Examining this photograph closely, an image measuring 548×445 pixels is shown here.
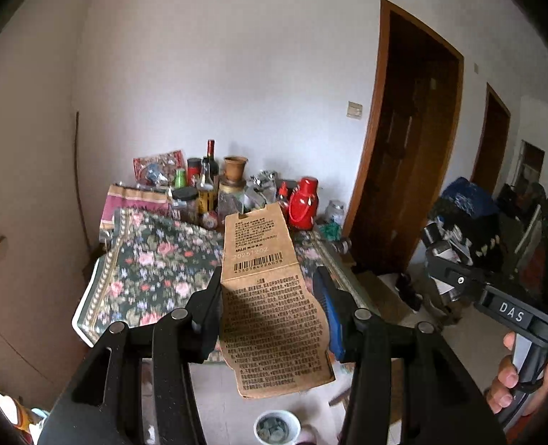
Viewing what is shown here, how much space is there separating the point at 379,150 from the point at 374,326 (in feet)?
6.792

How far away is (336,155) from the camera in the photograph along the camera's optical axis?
105.4cm

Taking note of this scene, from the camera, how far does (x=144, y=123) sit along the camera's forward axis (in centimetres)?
76.6

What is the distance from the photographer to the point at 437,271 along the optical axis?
0.460 ft

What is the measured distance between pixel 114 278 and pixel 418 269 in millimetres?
2015

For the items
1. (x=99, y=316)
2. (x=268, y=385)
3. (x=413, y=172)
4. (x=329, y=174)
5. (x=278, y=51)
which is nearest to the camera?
(x=268, y=385)

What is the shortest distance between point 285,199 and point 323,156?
1.333 feet

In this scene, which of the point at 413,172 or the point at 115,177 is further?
the point at 413,172

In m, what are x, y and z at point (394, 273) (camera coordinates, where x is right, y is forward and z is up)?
(1.063, 1.696, -0.457)

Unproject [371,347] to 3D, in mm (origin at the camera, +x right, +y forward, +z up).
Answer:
(33, 62, -43)

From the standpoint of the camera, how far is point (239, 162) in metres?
0.681

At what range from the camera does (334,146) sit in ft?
3.361

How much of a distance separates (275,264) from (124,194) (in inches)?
29.59

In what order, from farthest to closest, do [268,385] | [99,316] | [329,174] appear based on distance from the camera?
[329,174], [99,316], [268,385]

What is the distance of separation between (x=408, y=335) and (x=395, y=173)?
1.955 metres

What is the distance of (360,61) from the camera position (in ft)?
2.655

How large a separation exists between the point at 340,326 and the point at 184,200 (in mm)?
634

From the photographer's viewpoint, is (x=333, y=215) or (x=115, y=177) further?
(x=333, y=215)

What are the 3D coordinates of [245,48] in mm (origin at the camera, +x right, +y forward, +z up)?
(-117, 706, 728)

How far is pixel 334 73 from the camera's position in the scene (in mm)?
830

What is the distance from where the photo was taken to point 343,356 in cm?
7.0

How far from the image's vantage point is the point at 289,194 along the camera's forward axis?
79.3 cm

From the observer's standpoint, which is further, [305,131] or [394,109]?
[394,109]
